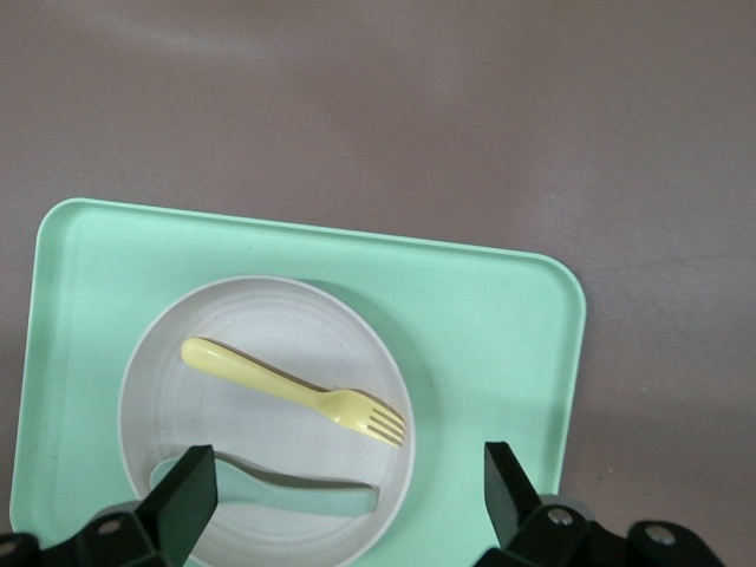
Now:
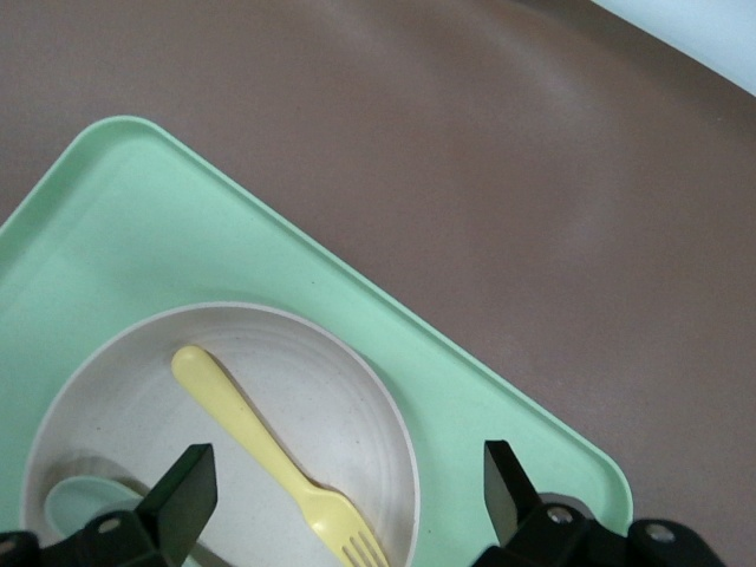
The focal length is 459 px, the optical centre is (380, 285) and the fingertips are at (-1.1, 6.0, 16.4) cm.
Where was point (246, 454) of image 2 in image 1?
[267, 395]
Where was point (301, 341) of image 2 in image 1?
[260, 294]
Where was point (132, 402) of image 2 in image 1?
[174, 398]
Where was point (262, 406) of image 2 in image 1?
[261, 356]
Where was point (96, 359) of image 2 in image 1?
[128, 380]
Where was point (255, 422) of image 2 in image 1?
[261, 370]
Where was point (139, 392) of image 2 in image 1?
[175, 389]
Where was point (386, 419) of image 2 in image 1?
[350, 320]
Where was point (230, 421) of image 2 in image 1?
[244, 378]
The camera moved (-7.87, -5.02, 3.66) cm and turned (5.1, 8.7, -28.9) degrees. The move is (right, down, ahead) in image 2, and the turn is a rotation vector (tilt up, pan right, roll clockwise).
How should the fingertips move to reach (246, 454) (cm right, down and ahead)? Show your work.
In image 1: (267, 395)
Lens distortion: small
Corrected for the turn = (267, 395) rotated by (-5.1, -8.7, 28.9) degrees = (135, 353)
Parallax in x = 135 - 246 = -111 px
Pixels from centre = 135 - 380 = -245 px
Depth = (focal length × move right - pixels from centre × move ahead) / parallax = (459 × (-7.87) - (-245) × 3.66) / (-111) = (-3612.33 - (-896.7)) / (-111) = -2715.63 / (-111) = 24.5 cm
Right of the camera = (x - centre x) × depth / focal length = (246 - 380) × 24.5 / 459 = -7.2 cm
Down from the camera = (y - centre y) × depth / focal length = (454 - 285) × 24.5 / 459 = 9.0 cm
Offset = (right, down, depth) - fingertips = (-7.2, 9.0, 24.5) - (-1.1, 6.0, 16.4) = (-6.1, 3.0, 8.1) cm
Between the fingers? no
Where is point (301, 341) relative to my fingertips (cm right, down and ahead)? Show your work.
In image 1: (260, 294)
Lens distortion: small
Corrected for the turn = (260, 294) rotated by (-5.1, -8.7, 28.9) degrees = (186, 255)
Parallax in x = 186 - 301 = -115 px
Pixels from centre = 186 - 380 = -194 px
Depth = (focal length × move right - pixels from centre × move ahead) / parallax = (459 × (-7.87) - (-194) × 3.66) / (-115) = (-3612.33 - (-710.04)) / (-115) = -2902.29 / (-115) = 25.2 cm
Right of the camera = (x - centre x) × depth / focal length = (301 - 380) × 25.2 / 459 = -4.3 cm
Down from the camera = (y - centre y) × depth / focal length = (341 - 285) × 25.2 / 459 = 3.1 cm
Offset = (right, down, depth) - fingertips = (-4.3, 3.1, 25.2) - (-1.1, 6.0, 16.4) = (-3.2, -2.9, 8.8) cm
Between the fingers? no
